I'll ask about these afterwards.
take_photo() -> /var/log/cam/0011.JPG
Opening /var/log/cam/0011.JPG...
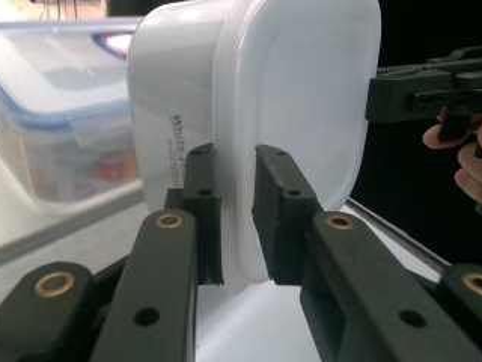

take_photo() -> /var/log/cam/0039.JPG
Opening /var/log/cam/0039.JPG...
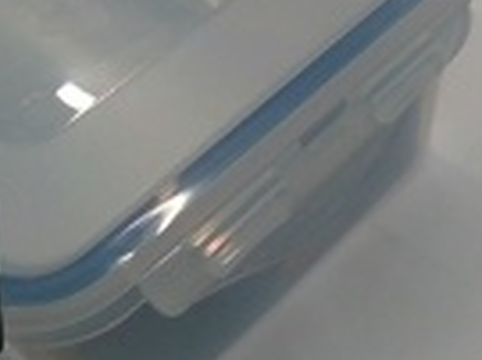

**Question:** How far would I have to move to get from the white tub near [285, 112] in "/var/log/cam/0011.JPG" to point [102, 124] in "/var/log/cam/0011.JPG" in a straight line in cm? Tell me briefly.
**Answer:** Best guess: 9.1 cm.

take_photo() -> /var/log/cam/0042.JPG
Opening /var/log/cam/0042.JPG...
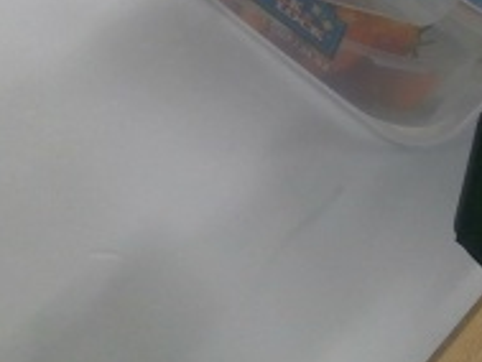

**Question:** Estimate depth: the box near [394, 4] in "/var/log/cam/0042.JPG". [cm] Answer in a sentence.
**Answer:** That's 13.0 cm.

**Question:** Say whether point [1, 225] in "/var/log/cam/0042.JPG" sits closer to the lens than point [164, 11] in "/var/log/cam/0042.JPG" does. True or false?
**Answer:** True

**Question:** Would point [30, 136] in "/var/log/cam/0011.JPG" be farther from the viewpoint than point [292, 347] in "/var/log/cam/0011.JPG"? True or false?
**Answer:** False

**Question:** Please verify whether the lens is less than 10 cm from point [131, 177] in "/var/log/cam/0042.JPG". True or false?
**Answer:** False

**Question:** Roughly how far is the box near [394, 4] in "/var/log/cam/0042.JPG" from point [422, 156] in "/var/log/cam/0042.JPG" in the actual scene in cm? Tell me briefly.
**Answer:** 5.9 cm or so.

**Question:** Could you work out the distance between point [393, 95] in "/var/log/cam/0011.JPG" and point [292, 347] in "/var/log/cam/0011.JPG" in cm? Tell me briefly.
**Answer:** About 31.3 cm apart.

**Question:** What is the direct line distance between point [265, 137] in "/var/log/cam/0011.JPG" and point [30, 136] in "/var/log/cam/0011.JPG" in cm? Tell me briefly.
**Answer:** Straight line: 10.8 cm.

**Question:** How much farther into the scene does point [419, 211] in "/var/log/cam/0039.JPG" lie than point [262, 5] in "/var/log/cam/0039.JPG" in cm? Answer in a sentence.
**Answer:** My estimate is 4.6 cm.

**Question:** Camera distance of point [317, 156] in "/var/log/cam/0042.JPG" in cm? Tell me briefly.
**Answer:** 16.9 cm.

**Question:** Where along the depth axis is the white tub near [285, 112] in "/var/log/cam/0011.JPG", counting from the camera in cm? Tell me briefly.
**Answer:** 15.2 cm.

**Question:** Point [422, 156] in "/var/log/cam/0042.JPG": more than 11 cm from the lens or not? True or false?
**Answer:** True

